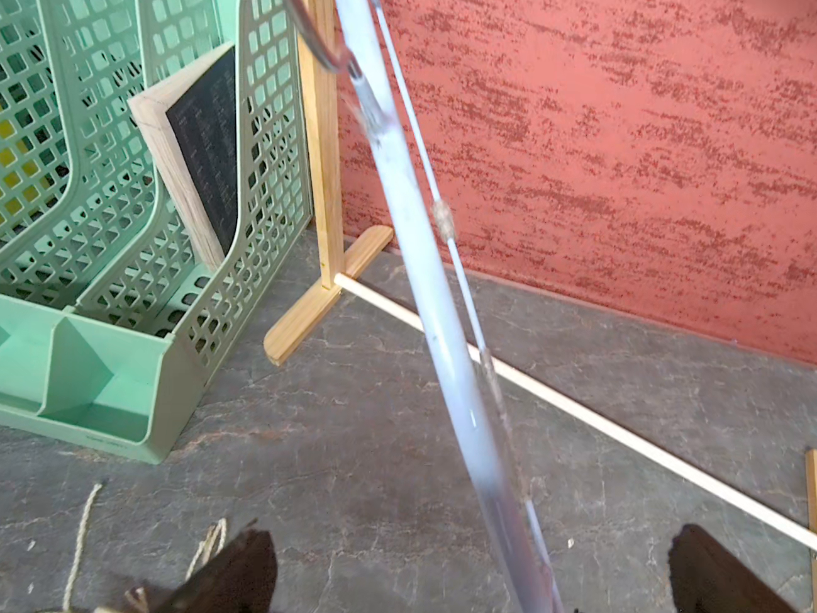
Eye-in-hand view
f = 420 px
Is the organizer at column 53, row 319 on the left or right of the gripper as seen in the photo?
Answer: To line up with the organizer at column 53, row 319, the gripper must shift left.
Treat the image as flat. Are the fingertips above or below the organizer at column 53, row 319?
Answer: In the image, the fingertips are below the organizer at column 53, row 319.
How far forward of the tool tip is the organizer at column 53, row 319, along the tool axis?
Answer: The axial distance from the jaws to the organizer at column 53, row 319 is 9.2 inches.
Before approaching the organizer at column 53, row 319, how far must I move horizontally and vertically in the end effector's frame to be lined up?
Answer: In the end effector's frame, pointing the fingers straight at the organizer at column 53, row 319 calls for a shift of 13.0 inches left and 2.8 inches down.
